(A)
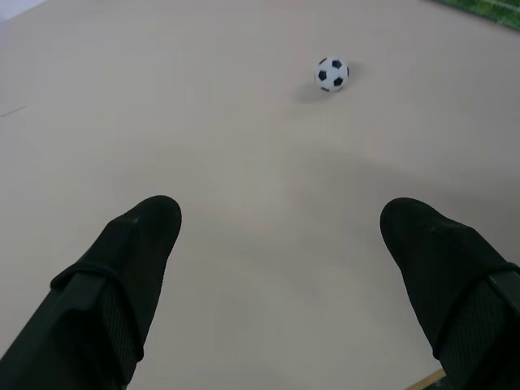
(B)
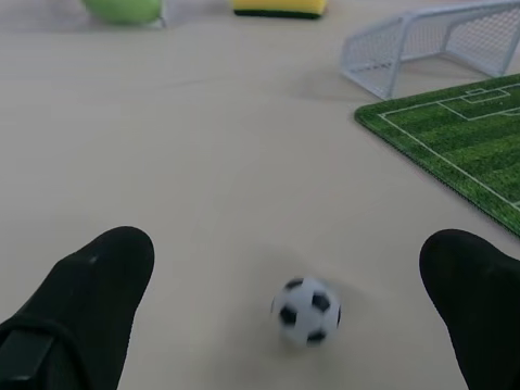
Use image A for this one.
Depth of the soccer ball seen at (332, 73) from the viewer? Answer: About 24.2 centimetres
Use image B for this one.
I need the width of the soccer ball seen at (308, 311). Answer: About 2.3 centimetres
